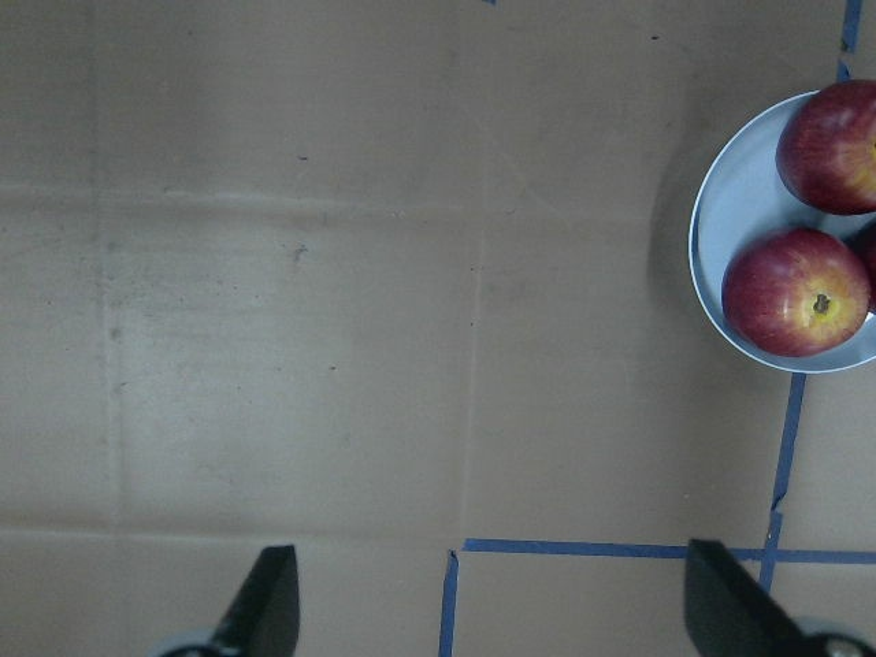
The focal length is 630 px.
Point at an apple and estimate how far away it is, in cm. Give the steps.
Location: (795, 294)
Endpoints: (775, 232), (815, 352)
Span in the image = sqrt((815 - 775)^2 + (352 - 232)^2) = 126 px
Actual span ≈ 7.5 cm
Distance = focal length * actual span / span in the image = 630 * 7.5 / 126 = 37.5 cm
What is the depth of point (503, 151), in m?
0.414
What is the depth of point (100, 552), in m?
0.458
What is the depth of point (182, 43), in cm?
39.7
